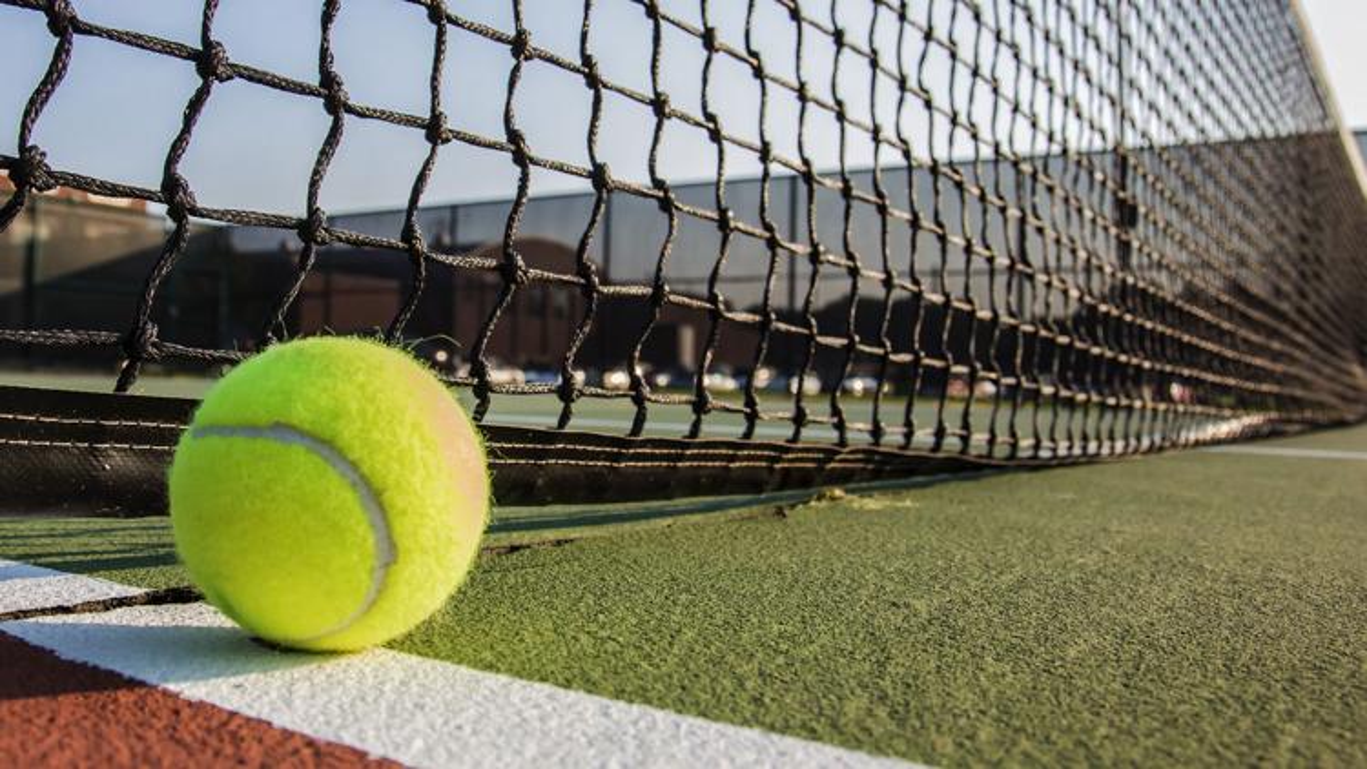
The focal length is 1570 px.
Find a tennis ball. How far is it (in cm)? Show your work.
Pixel: (330, 494)
Endpoints: (177, 542), (480, 447)
Size in the image = √((480 − 177)² + (542 − 447)²) = 318 px
Real size ≈ 6.7 cm
Depth = focal length × real size ÷ size in the image = 1570 × 6.7 ÷ 318 = 33.1 cm
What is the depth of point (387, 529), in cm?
33.1
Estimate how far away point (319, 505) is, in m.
0.327
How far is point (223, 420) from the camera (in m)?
0.336
